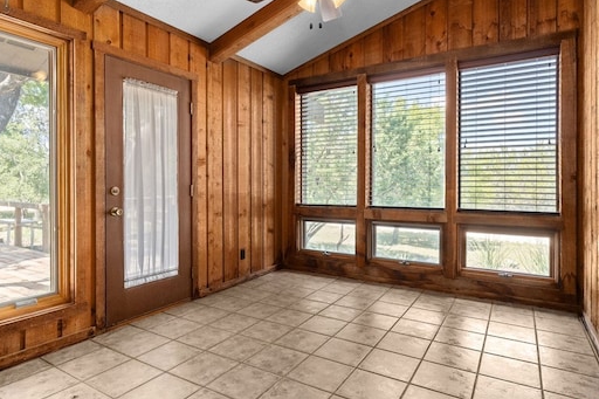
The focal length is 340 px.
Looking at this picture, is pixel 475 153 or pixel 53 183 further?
pixel 475 153

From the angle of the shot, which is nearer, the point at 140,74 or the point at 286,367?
the point at 286,367

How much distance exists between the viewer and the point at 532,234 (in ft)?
11.2

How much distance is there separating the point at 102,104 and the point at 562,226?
425 centimetres

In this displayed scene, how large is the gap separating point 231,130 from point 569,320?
3854 mm

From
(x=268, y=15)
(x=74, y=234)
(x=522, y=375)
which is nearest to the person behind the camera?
(x=522, y=375)

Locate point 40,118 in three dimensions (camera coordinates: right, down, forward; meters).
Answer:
(-1.88, -0.59, 2.45)

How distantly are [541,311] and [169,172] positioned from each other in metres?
3.80

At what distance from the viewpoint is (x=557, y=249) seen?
3.30 metres

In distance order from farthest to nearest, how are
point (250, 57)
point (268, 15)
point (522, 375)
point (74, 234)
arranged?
1. point (250, 57)
2. point (268, 15)
3. point (74, 234)
4. point (522, 375)

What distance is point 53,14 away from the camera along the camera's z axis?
8.02ft

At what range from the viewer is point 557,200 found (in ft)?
10.7

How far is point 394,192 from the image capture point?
161 inches

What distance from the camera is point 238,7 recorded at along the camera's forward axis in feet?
10.5

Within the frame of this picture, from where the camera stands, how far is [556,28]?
3168 mm

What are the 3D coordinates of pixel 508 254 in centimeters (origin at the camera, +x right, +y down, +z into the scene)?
(216, 57, 354)

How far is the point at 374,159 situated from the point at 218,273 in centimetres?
233

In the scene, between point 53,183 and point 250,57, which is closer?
point 53,183

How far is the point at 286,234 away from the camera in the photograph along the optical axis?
4.88 m

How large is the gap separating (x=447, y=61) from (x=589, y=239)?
218 centimetres

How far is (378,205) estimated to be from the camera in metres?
4.22

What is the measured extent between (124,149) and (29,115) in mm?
682

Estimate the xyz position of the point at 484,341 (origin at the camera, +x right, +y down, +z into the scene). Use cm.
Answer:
(143, 109, 265)
